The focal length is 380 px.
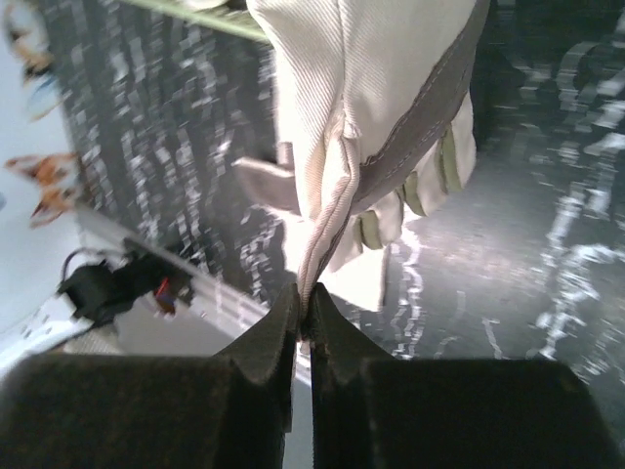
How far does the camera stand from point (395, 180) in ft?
0.520

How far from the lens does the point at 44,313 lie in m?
0.556

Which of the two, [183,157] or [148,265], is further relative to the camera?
[148,265]

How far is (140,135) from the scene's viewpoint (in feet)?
1.907

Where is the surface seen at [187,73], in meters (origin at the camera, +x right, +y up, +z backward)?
(-0.153, 0.202, -0.466)

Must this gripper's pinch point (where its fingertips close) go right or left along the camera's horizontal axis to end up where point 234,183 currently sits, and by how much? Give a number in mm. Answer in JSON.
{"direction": "left", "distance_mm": 97}

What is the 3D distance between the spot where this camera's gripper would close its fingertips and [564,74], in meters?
0.231

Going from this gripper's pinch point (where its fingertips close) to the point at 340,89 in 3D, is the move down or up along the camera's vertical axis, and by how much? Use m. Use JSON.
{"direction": "up", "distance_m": 0.064}

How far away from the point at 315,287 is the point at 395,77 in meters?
0.074

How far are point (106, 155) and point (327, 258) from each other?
26.12 inches

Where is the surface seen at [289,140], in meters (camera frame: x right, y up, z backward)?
(-0.025, 0.104, -0.403)

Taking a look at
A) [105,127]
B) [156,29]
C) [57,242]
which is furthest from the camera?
[57,242]

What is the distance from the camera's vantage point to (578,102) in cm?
24.8

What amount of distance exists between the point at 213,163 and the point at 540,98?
37.1 cm

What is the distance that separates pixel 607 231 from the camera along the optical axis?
0.863 ft

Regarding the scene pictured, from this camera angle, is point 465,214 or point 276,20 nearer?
point 276,20

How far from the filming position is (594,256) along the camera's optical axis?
0.273 m

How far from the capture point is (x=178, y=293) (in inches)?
26.30

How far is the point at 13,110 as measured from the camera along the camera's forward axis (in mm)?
704

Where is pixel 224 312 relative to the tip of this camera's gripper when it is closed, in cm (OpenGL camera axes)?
(-14.0, -9.8, -46.3)

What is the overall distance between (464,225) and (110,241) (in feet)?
2.370

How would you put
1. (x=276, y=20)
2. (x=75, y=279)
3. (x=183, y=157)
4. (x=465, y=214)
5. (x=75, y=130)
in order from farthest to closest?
(x=75, y=130), (x=75, y=279), (x=183, y=157), (x=465, y=214), (x=276, y=20)

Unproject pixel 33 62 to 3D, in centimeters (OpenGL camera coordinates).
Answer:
(-52.1, 32.9, -70.6)

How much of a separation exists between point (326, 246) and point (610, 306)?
262 millimetres

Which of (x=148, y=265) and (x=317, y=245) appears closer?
(x=317, y=245)

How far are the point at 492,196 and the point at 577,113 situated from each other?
0.078 m

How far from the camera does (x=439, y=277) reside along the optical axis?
355 mm
